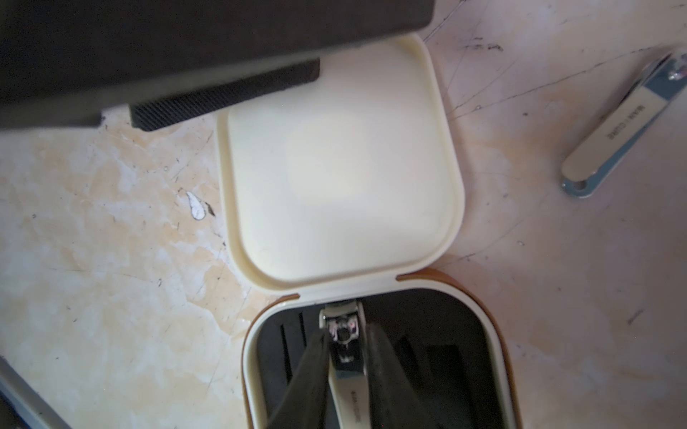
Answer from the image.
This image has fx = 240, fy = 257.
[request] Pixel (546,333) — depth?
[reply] 103 mm
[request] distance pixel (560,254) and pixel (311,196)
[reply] 112 mm
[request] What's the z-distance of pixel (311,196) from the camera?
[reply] 118 mm
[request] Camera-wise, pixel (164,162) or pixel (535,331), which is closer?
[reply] Pixel (535,331)
